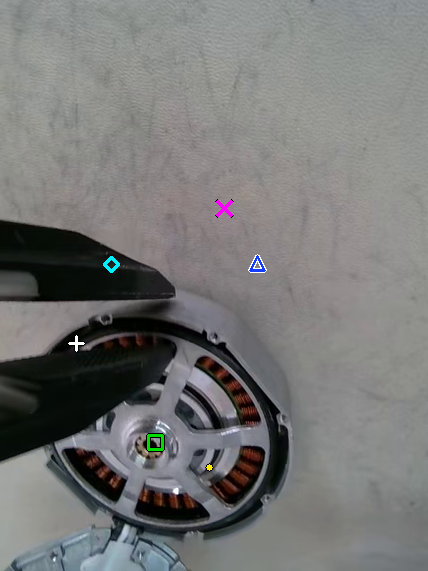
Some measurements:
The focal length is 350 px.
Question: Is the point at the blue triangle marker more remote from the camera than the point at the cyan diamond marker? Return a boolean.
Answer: true

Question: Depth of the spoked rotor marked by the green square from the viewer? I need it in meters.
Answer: 0.110 m

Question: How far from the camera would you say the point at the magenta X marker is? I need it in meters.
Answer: 0.115 m

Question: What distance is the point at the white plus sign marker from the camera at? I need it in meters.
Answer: 0.105 m

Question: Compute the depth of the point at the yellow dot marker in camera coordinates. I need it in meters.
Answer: 0.120 m

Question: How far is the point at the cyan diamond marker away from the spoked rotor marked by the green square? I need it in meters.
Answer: 0.065 m

